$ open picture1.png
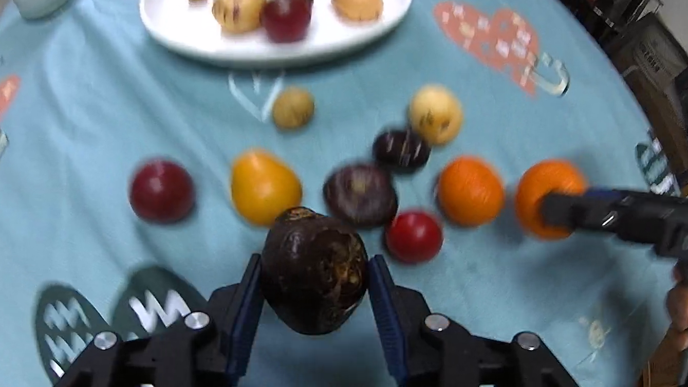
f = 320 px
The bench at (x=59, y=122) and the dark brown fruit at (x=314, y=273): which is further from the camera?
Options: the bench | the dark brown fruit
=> the bench
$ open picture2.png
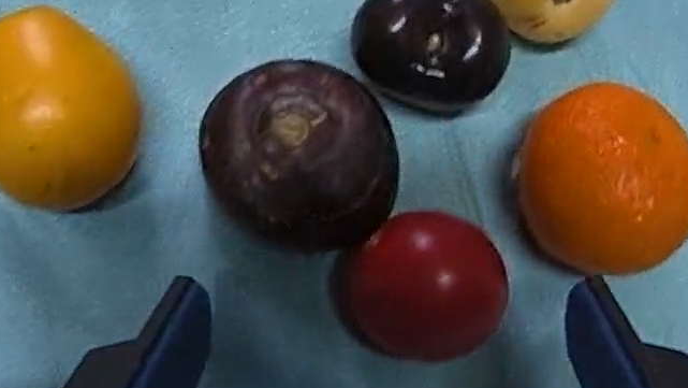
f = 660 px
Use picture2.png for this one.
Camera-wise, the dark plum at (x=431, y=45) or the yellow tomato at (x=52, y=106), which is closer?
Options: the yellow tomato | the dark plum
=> the yellow tomato
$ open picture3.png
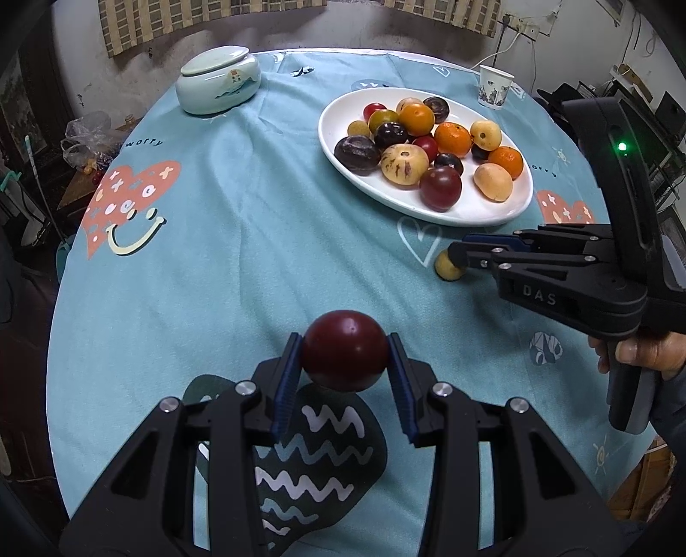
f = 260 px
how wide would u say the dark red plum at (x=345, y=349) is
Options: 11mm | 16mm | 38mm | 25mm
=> 38mm
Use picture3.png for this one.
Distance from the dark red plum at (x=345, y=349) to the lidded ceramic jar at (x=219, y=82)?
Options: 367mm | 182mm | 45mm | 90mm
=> 367mm
